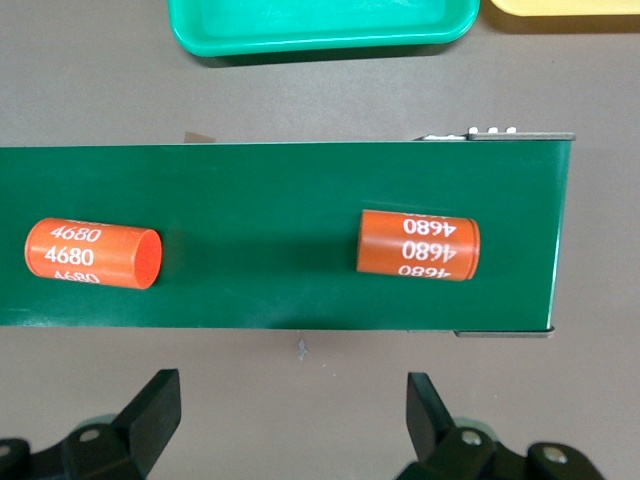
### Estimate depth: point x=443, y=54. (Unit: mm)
Approximately 337 millimeters.

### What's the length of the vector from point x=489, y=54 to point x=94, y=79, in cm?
Approximately 35.8 centimeters.

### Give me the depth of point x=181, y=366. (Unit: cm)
Approximately 40.7 centimeters.

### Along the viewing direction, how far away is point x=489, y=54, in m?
Approximately 0.335 meters.

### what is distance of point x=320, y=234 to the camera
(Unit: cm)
Approximately 30.0 centimeters.

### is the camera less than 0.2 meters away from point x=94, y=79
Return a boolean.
False

